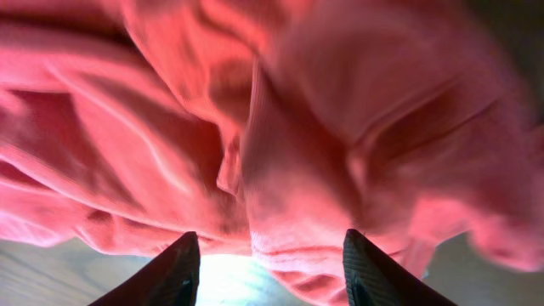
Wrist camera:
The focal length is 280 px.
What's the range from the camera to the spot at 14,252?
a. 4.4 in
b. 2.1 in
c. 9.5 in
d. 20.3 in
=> c.
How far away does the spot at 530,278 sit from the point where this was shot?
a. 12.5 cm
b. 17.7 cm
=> b.
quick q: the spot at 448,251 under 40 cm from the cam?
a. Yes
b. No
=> a.
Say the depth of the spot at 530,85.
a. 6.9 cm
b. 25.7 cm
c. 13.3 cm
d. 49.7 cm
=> c.
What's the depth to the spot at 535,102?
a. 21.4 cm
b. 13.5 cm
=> b.
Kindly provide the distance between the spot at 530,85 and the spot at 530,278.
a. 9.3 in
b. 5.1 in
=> b.
